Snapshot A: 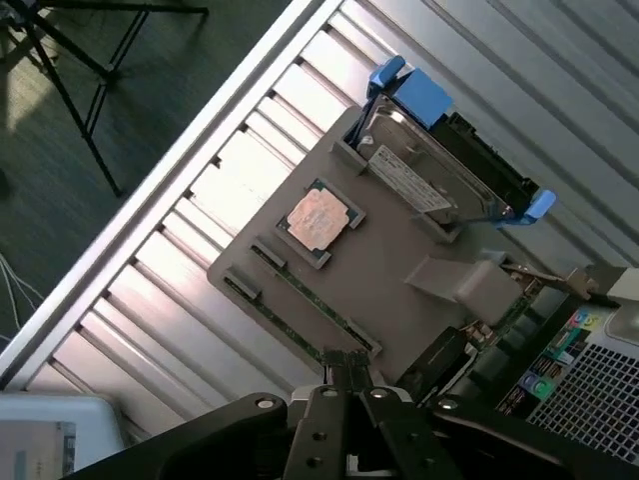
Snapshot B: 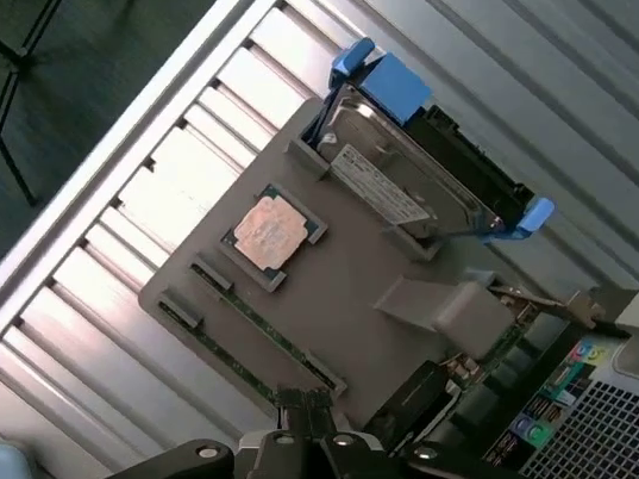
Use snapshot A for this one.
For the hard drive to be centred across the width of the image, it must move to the left.
